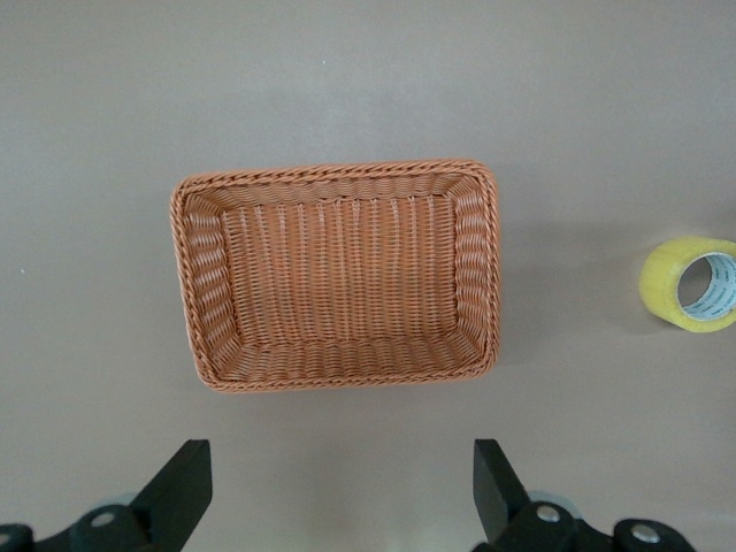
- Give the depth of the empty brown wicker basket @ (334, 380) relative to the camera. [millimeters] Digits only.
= 506
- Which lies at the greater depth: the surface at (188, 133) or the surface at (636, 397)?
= surface at (636, 397)
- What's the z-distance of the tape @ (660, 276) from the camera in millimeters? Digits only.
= 521
